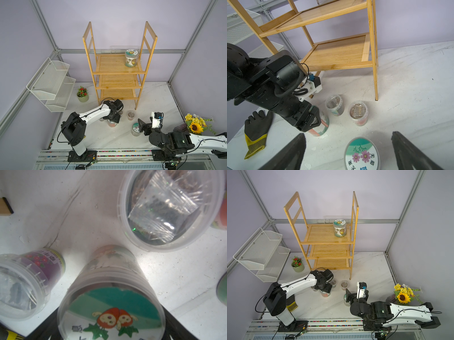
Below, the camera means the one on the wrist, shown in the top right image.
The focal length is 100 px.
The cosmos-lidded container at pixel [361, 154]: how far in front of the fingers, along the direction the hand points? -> Approx. 0.069 m.
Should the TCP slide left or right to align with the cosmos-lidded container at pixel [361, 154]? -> The cosmos-lidded container at pixel [361, 154]? right.
